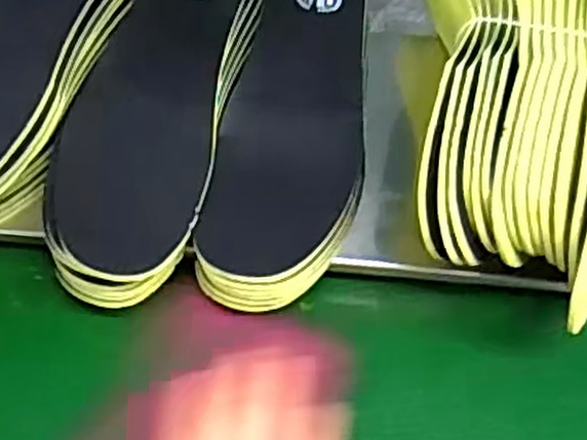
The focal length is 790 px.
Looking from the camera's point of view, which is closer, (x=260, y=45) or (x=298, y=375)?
(x=298, y=375)

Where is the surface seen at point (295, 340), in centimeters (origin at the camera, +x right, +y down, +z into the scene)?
(0.1, 7.8, 51.3)

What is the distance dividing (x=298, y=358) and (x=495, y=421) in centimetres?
12.6

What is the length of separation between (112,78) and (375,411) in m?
0.281

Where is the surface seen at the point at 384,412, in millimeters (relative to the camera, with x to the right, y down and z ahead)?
(56, 119, 492)

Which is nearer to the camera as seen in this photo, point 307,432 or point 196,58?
point 307,432

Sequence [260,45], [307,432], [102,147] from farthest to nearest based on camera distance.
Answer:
[260,45] → [102,147] → [307,432]

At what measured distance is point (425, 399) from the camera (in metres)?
0.499

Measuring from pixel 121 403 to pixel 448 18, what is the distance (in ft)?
1.153

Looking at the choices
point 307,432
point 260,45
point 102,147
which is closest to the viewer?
point 307,432

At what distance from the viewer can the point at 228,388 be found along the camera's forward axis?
47.5cm

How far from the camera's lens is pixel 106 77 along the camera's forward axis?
0.537 metres

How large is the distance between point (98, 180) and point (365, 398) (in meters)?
0.217

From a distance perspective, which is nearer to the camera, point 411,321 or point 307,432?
point 307,432

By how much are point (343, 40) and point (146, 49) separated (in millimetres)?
142

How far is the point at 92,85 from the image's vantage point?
0.533 metres

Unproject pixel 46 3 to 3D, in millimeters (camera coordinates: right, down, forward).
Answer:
(-170, -149, 539)

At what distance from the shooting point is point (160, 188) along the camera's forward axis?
0.492 meters

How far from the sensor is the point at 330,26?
583 millimetres

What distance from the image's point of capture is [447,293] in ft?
1.757

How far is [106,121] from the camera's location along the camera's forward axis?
52.2cm

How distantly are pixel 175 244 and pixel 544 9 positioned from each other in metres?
0.307

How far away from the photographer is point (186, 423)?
0.453 meters
